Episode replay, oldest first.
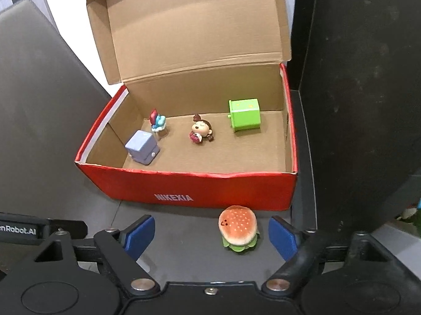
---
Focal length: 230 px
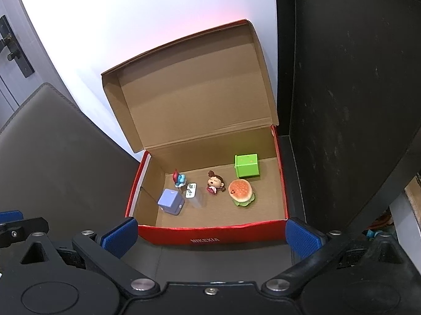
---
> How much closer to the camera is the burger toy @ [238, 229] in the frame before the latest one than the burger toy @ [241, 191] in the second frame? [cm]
20.1 centimetres.
